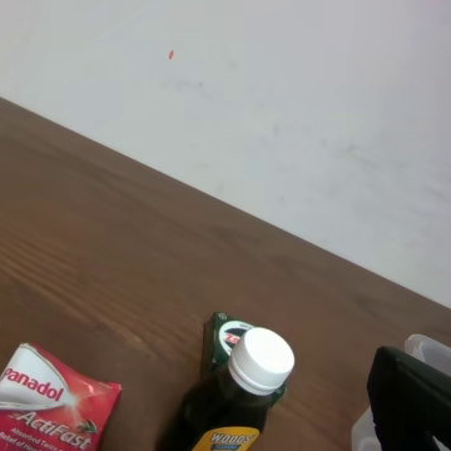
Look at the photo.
What horizontal-and-vertical displacement aligns the gripper with the small dark bottle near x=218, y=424 (metres)? Answer in JSON. Positive means right and up.
=> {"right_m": 0.028, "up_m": -0.118}
What's the forward offset of the small dark bottle from the fingertips along the tool axis (metres)? Answer in JSON.
=> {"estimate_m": 0.078}
How far the fingers are from the white cap (metres)? Answer in JSON.
=> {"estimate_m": 0.123}
